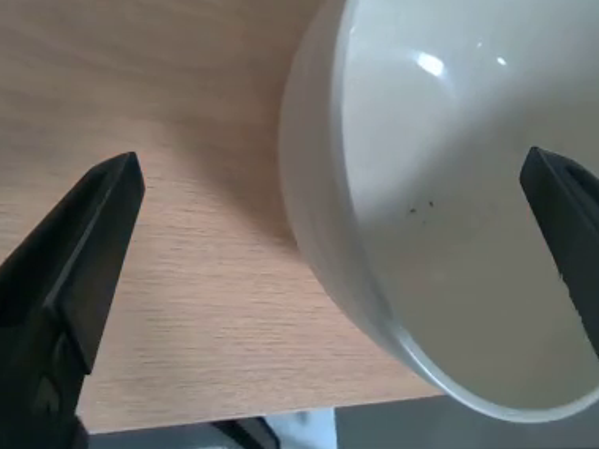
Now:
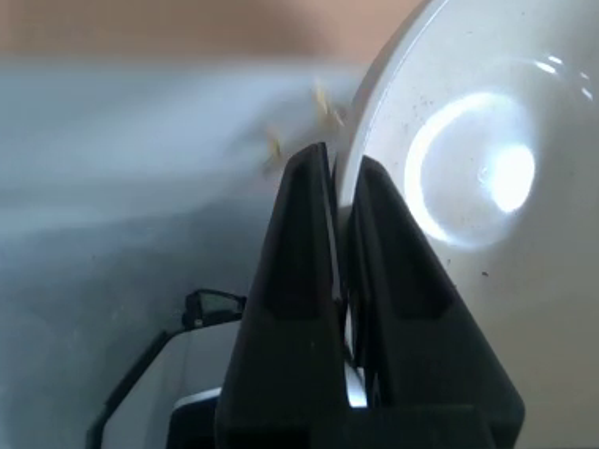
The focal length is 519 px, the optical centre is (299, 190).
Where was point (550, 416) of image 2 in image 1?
out of view
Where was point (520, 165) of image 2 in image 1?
out of view
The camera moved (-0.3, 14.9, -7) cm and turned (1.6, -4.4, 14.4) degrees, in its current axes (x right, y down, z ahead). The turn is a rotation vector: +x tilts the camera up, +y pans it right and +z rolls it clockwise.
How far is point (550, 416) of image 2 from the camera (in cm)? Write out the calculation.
In image 1: out of view, so can't triangulate
Depth ~ 16.5 cm
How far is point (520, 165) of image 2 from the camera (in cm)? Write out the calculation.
In image 1: out of view, so can't triangulate
Depth ~ 17.8 cm
